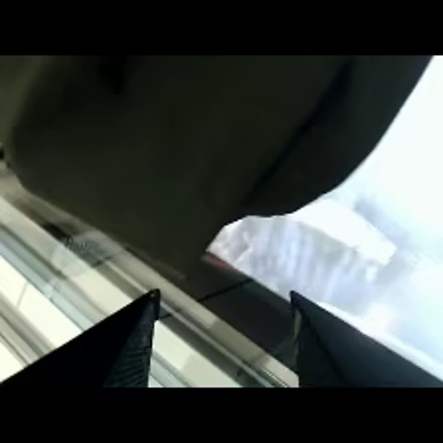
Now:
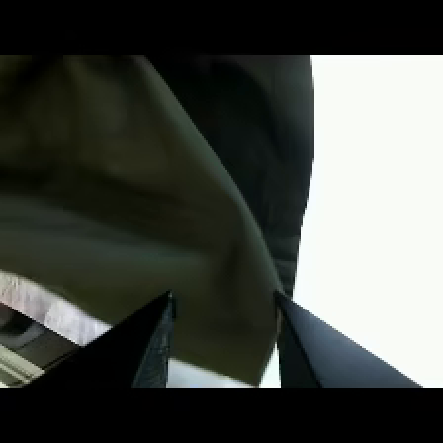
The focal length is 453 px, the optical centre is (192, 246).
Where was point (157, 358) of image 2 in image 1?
on the gripper
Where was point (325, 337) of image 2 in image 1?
on the gripper
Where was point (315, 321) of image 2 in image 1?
on the gripper
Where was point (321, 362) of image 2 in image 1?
on the gripper
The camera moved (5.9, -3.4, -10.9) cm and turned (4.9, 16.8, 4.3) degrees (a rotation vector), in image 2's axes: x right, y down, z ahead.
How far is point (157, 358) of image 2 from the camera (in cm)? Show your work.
In image 1: it moves with the camera, so can't triangulate
Depth ~ 15.0 cm
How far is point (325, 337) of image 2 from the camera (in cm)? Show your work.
In image 1: it moves with the camera, so can't triangulate
Depth ~ 13.2 cm
